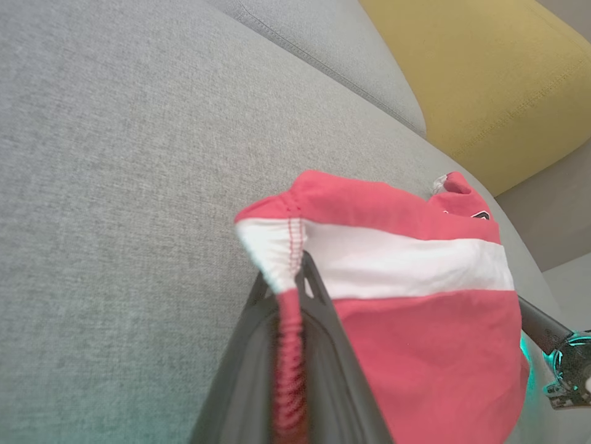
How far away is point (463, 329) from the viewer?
6.91 inches

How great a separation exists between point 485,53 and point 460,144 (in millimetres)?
218

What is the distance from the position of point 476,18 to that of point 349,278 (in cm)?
94.5

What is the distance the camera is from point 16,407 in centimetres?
7.7

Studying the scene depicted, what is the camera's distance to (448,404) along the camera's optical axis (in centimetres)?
15.8

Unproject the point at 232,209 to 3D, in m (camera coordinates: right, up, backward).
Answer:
(-0.033, 0.006, -0.156)

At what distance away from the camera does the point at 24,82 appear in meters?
0.124

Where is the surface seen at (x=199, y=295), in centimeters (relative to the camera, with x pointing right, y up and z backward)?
(-4.0, -3.1, -12.4)

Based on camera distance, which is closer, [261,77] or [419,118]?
[261,77]

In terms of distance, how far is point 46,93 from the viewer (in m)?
0.127

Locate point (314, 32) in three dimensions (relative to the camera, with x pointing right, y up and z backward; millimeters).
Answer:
(34, 345, -559)

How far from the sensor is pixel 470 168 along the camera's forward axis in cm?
77.7

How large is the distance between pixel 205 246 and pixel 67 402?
0.073 m

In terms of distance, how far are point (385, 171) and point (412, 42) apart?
0.833 m

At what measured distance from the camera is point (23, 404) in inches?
3.08

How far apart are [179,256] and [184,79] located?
0.124 m

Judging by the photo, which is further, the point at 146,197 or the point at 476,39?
the point at 476,39

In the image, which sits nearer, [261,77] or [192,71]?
[192,71]

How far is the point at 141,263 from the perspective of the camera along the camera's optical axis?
11.6cm

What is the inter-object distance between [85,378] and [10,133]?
96mm

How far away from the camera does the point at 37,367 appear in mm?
84

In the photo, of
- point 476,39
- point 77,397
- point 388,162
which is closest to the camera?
point 77,397

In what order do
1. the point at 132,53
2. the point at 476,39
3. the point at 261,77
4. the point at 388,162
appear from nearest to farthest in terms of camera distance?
the point at 132,53
the point at 261,77
the point at 388,162
the point at 476,39
